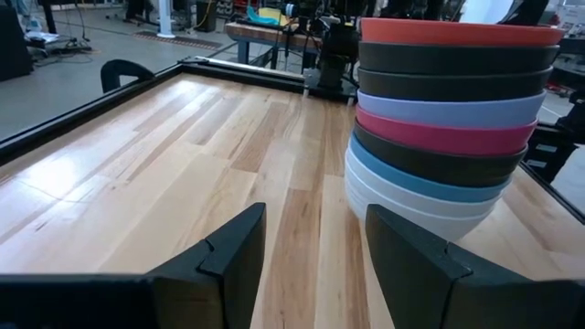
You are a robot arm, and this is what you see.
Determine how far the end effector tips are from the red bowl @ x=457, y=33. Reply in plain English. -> The red bowl sits 6 in from the gripper's fingertips.
